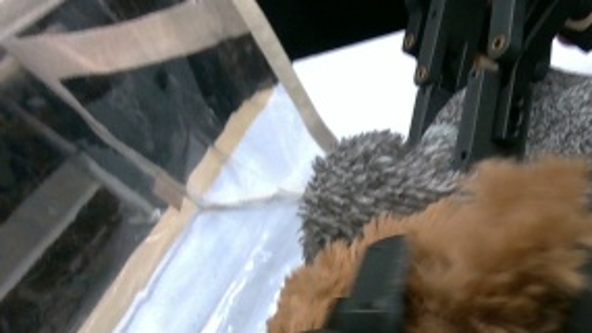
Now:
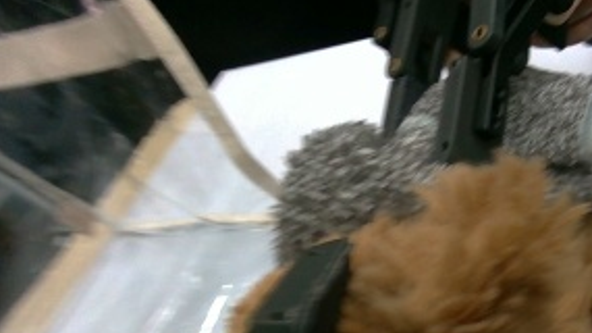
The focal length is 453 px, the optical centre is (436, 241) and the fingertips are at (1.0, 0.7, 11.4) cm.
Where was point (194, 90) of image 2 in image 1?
[276, 63]
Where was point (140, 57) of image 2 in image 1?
[232, 34]
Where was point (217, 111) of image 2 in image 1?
[296, 82]
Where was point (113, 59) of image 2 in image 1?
[208, 39]
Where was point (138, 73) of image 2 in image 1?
[229, 50]
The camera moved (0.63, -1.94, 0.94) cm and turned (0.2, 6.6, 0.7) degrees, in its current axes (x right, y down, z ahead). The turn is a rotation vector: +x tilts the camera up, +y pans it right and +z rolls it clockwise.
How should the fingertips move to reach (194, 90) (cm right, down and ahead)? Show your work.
Match in image 1: (276, 63)
Lens distortion: small
With the camera's turn undone = (276, 63) rotated by (-0.2, -6.6, -0.7) degrees = (212, 58)
Disparity in y = 58 - 90 = -32 px
Pixels from centre = 58 - 241 = -183 px
Depth = (focal length * move down - pixels from centre * move ahead) / disparity = (453 * (-1.94) - (-183) * 0.94) / (-32) = (-878.82 - (-172.02)) / (-32) = -706.8 / (-32) = 22.1 cm
Right of the camera = (x - centre x) * depth / focal length = (194 - 436) * 22.1 / 453 = -11.8 cm
Down from the camera = (y - centre y) * depth / focal length = (90 - 241) * 22.1 / 453 = -7.4 cm
From the fingertips = (right, down, depth) - fingertips = (-11.8, -7.4, 22.1) - (1.0, 0.7, 11.4) = (-12.8, -8.1, 10.7) cm
Between the fingers? no
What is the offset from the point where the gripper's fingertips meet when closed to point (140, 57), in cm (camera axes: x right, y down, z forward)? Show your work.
Match in image 1: (232, 34)
Lens distortion: small
With the camera's turn undone = (232, 34) rotated by (-0.2, -6.6, -0.7) degrees = (163, 26)
Disparity in y = 26 - 57 = -31 px
Pixels from centre = 26 - 241 = -215 px
Depth = (focal length * move down - pixels from centre * move ahead) / disparity = (453 * (-1.94) - (-215) * 0.94) / (-31) = (-878.82 - (-202.1)) / (-31) = -676.72 / (-31) = 21.8 cm
Right of the camera: about -14.4 cm
Down from the camera: about -9.0 cm
From the fingertips = (right, down, depth) - fingertips = (-14.4, -9.0, 21.8) - (1.0, 0.7, 11.4) = (-15.4, -9.7, 10.4) cm
Between the fingers? no
